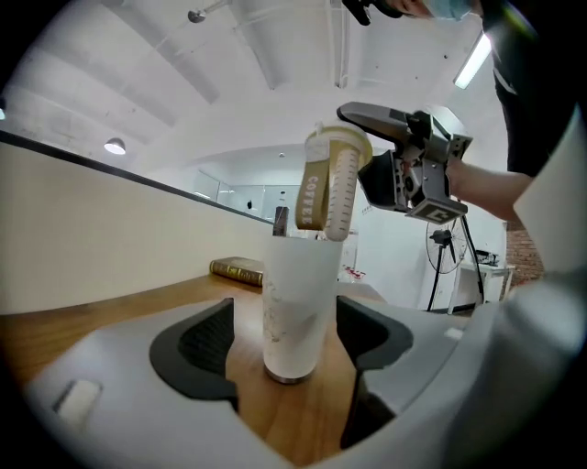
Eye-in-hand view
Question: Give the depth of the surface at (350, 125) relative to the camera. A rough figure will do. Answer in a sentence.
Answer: From the look of it, the surface at (350, 125) is 12 cm from the camera.

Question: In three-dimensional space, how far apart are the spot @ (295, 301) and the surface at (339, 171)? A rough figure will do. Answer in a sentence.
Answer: From the spot @ (295, 301) to the surface at (339, 171) it is 14 cm.

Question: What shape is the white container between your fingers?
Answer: It's roughly a tall, upright cylinder.

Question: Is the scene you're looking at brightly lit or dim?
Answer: It's brightly lit, with ceiling lights on in a mostly white room.

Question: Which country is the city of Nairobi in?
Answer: Kenya

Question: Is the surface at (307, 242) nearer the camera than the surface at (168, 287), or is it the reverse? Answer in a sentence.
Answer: In this photo, of the surface at (307, 242) and the surface at (168, 287), the one closer to the camera is the surface at (307, 242).

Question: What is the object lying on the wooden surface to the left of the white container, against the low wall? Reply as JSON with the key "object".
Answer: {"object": "book"}

